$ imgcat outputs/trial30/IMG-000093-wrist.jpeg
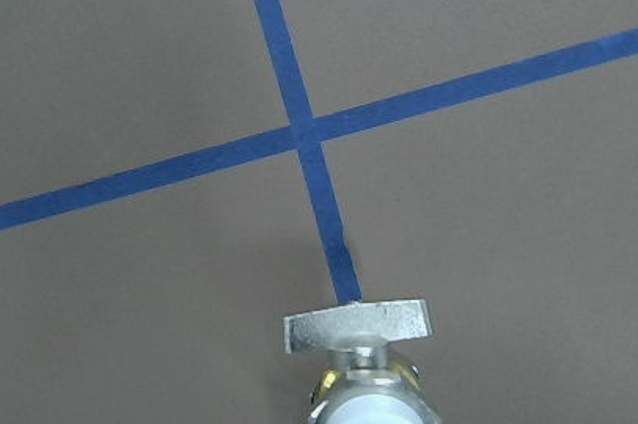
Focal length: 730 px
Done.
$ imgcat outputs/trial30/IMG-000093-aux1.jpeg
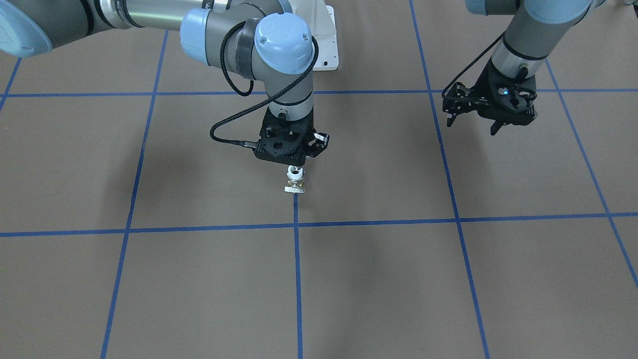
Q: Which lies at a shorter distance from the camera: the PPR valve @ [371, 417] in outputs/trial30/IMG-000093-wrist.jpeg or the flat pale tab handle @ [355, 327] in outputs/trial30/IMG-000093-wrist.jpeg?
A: the PPR valve
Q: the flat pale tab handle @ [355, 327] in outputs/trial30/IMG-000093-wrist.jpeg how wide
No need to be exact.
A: 12 mm
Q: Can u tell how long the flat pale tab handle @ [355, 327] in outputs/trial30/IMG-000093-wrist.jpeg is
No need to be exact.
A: 48 mm
